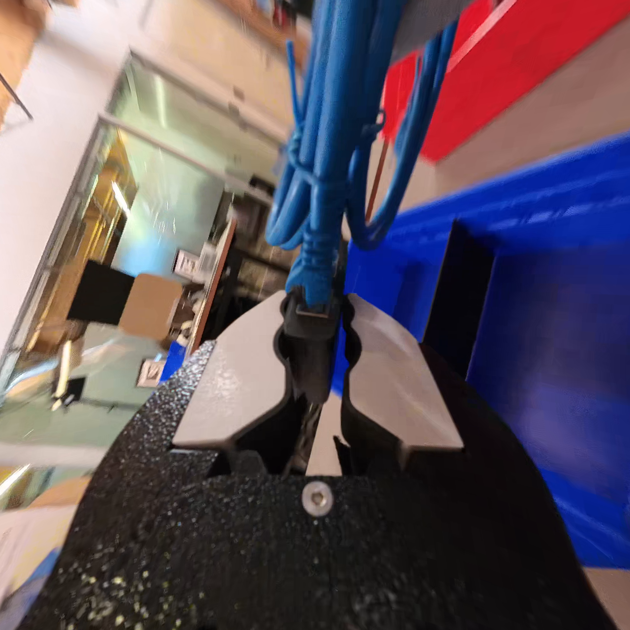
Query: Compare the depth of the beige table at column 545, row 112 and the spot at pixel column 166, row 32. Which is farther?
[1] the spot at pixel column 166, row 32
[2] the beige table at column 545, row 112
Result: 1
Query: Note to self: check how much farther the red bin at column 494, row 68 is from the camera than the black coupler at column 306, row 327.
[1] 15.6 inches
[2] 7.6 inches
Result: 2
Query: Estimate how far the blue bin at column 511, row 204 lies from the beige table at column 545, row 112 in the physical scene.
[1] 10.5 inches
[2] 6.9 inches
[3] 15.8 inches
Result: 2
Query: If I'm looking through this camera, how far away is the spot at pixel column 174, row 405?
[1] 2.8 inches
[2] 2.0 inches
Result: 1
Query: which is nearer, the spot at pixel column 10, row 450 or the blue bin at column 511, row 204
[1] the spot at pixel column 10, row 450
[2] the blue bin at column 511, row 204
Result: 2
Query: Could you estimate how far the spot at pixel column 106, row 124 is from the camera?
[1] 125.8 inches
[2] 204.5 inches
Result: 1
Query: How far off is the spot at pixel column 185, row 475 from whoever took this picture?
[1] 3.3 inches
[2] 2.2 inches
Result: 2
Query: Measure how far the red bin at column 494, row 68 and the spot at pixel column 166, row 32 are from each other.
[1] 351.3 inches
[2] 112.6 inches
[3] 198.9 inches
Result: 3
